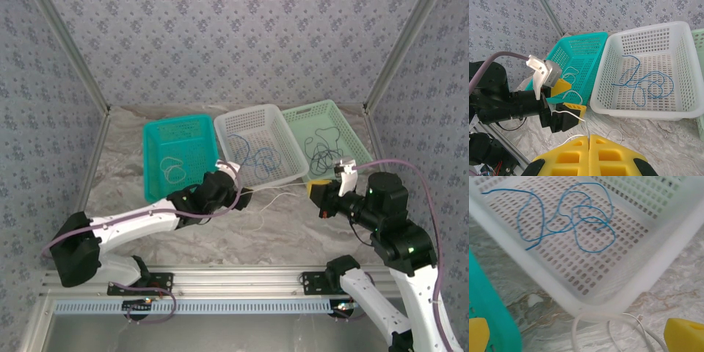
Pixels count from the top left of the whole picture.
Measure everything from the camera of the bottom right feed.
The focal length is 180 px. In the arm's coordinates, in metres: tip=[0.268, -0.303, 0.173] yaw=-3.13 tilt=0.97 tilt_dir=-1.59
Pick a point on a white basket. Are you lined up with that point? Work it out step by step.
White basket: at (693, 203)
Where the gripper would land if lowered vertically: (570, 348)
Offset right in the image ≈ 0.158 m
Offset up in the image ≈ 0.167 m
Image right, in the arm's axes = (cos(yaw), sin(yaw)) = (cos(-3.13), sin(-3.13)) = (-1.000, -0.012)
Image up, in the arm's axes = (-sin(yaw), cos(yaw)) = (0.012, -1.000)
Move = offset right * image right + offset up * image up = 0.158 * (-1.000, -0.012) + 0.167 * (0.012, -1.000) = (-0.156, -0.169) m
Goal = tip + move = (0.268, -0.303) + (-0.156, -0.169) = (0.112, -0.472) m
Distance to move = sqrt((-0.156)^2 + (-0.169)^2) = 0.230 m
Lined up (within 0.02 m)? 0.230 >= 0.02, so no
